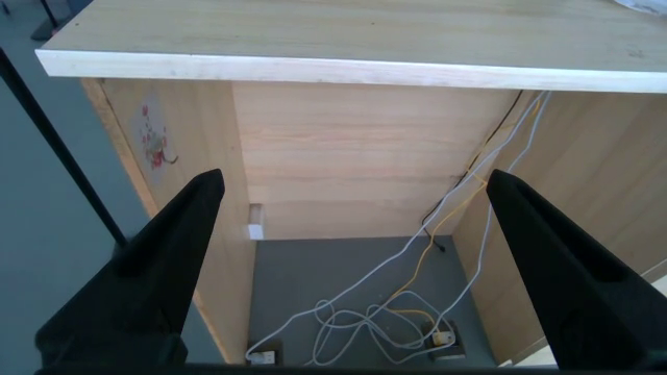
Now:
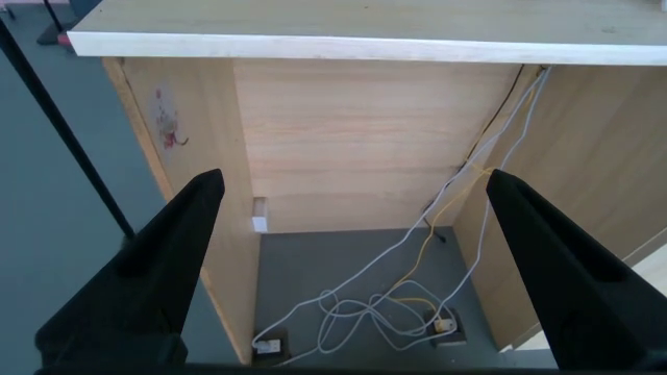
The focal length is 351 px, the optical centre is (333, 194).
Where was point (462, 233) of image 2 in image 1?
[461, 243]
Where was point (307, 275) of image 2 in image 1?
[304, 284]
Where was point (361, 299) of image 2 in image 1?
[358, 310]
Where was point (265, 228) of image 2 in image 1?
[261, 235]
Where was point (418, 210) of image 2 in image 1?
[417, 219]
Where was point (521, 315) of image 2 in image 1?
[522, 329]
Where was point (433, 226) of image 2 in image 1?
[432, 235]
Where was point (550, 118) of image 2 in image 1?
[556, 130]
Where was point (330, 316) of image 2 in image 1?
[326, 327]
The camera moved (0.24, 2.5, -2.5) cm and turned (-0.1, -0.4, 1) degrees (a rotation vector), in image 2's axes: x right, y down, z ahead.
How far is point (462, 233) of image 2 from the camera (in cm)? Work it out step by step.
Same point in image 1: (461, 243)
Lens distortion: small
With the camera's turn undone = (461, 243) rotated by (0.1, 0.4, -1) degrees = (465, 240)
Parallax in y = 240 - 233 = 7 px, too small to triangulate
Depth by eye: about 130.7 cm
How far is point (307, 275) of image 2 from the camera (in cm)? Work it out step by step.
Same point in image 1: (304, 284)
Lens distortion: small
With the camera's turn undone = (304, 284) rotated by (0.1, 0.4, -1) degrees = (308, 284)
Parallax in y = 284 - 275 = 9 px, too small to triangulate
Depth by eye: about 122.5 cm
